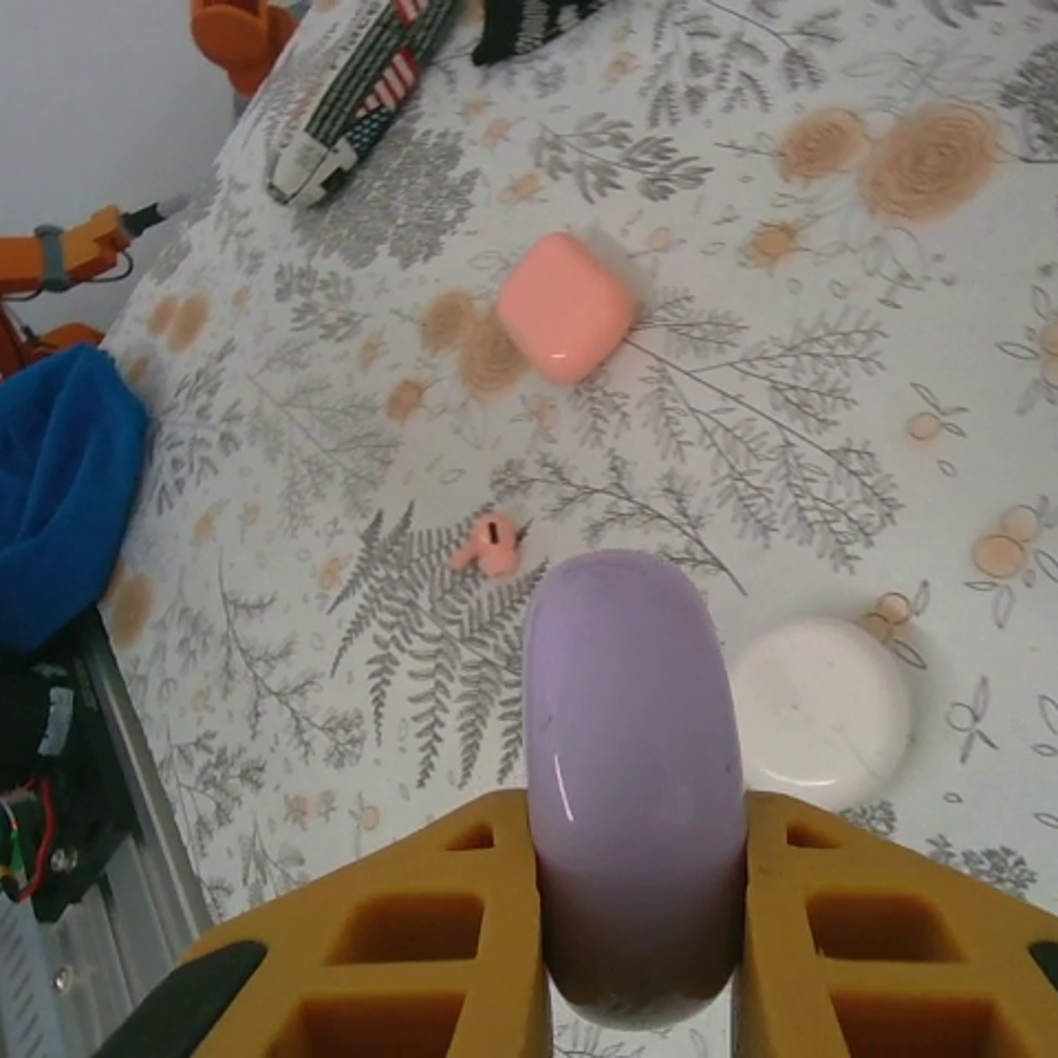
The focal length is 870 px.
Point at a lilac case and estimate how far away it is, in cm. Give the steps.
Position in the image: (633, 728)
Edge pixels: (527, 797), (740, 780)
Size in pixels = √((740 - 527)² + (797 - 780)²) = 214 px
True size ≈ 1.9 cm
Distance = focal length · true size / size in pixels = 870 · 1.9 / 214 = 7.7 cm
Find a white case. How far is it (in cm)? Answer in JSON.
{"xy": [821, 710], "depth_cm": 21.1}
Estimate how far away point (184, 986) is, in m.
0.059
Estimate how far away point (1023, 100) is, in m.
0.254
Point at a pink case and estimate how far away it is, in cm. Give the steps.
Position in the image: (565, 307)
Edge pixels: (522, 351), (612, 261)
Size in pixels = √((612 - 522)² + (351 - 261)²) = 127 px
True size ≈ 4.6 cm
Distance = focal length · true size / size in pixels = 870 · 4.6 / 127 = 31.5 cm
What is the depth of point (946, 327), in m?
0.247
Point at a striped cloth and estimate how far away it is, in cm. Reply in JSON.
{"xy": [351, 100], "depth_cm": 44.2}
